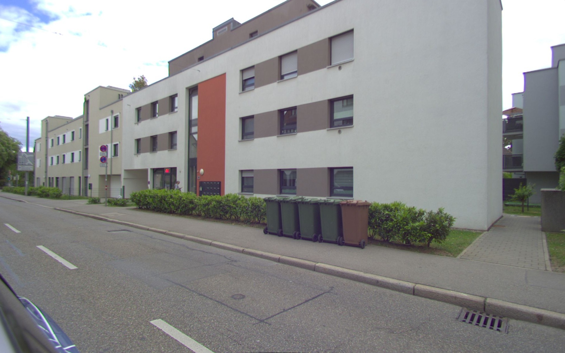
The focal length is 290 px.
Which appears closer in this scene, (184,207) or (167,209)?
(184,207)

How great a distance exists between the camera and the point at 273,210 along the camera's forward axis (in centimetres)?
820

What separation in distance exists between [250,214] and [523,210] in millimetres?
15748

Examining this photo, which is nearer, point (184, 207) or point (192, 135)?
point (184, 207)

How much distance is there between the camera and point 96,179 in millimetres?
33491

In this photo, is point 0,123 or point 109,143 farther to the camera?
point 0,123

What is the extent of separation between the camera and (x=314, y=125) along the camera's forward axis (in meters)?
13.8

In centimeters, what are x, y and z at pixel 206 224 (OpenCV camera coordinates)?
(-270, 176, 1100)

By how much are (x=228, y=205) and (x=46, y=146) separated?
55360 millimetres

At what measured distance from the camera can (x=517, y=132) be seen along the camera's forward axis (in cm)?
2227

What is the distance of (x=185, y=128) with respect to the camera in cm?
2132

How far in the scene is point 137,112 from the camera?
1066 inches

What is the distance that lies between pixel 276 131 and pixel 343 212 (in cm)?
926

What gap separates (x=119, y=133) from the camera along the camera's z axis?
29.5 metres

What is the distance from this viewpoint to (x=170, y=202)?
1348 cm

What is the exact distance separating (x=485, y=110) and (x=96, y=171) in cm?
3647

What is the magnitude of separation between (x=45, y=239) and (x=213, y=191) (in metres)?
10.8

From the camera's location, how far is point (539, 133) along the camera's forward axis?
20756 mm

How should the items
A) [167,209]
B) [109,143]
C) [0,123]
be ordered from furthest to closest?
[0,123] > [109,143] > [167,209]

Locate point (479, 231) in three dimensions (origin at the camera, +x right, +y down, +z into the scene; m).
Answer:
(6.46, 1.74, 9.41)

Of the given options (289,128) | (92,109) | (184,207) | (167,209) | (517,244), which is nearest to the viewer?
(517,244)

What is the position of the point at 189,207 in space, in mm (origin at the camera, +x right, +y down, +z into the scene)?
(-3765, 1340, 12469)

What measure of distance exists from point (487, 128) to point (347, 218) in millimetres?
6250
